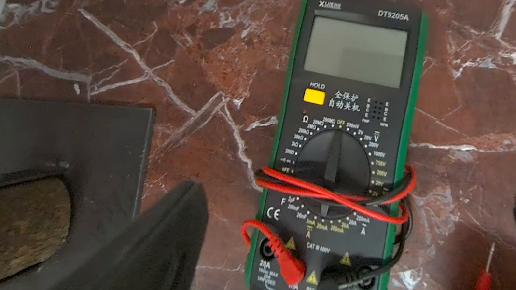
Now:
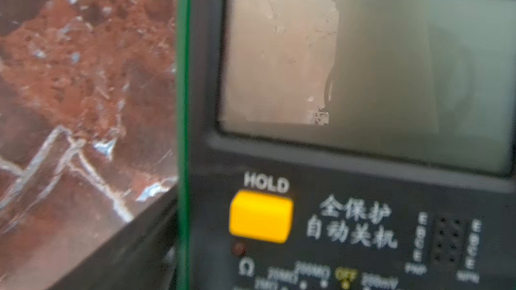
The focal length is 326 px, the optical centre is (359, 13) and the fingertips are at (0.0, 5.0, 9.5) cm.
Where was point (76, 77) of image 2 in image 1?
[234, 68]
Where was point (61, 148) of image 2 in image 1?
[217, 102]
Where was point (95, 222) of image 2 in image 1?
[222, 142]
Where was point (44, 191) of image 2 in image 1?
[202, 124]
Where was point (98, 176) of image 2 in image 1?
[230, 116]
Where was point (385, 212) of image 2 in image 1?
[356, 97]
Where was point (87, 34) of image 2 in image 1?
[244, 50]
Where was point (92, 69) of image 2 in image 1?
[242, 65]
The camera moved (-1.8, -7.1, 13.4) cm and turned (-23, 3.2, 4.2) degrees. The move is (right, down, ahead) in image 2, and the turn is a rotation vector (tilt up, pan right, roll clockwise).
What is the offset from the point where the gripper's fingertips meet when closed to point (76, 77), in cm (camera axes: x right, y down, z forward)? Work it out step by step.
Match in image 1: (234, 68)
Lens distortion: small
Without the rotation = (234, 68) rotated by (23, -3.2, -4.2) degrees = (211, -55)
Disparity in x = 211 - 76 = 135 px
Pixels from centre = 211 - 359 = -148 px
Depth = (focal length × move right - pixels from centre × move ahead) / disparity = (326 × (-1.8) - (-148) × 13.4) / 135 = (-586.8 - (-1983.2)) / 135 = 1396.4 / 135 = 10.3 cm
Right of the camera = (x - centre x) × depth / focal length = (76 - 359) × 10.3 / 326 = -8.9 cm
Down from the camera = (y - centre y) × depth / focal length = (77 - 13) × 10.3 / 326 = 2.0 cm
Offset = (right, down, depth) - fingertips = (-8.9, 2.0, 10.3) - (0.0, 5.0, 9.5) = (-8.9, -3.0, 0.8) cm
Between the fingers? no
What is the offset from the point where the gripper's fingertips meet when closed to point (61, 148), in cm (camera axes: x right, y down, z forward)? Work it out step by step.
Match in image 1: (217, 102)
Lens distortion: small
Without the rotation = (217, 102) rotated by (23, -3.2, -4.2) degrees = (202, -20)
Disparity in y = -20 - 148 = -168 px
Pixels from centre = -20 - 13 = -33 px
Depth = (focal length × move down - pixels from centre × move ahead) / disparity = (326 × (-7.1) - (-33) × 13.4) / (-168) = (-2314.6 - (-442.2)) / (-168) = -1872.4 / (-168) = 11.1 cm
Right of the camera ≈ -10.2 cm
Down from the camera ≈ 4.3 cm
Offset = (right, down, depth) - fingertips = (-10.2, 4.3, 11.1) - (0.0, 5.0, 9.5) = (-10.2, -0.7, 1.6) cm
Between the fingers? no
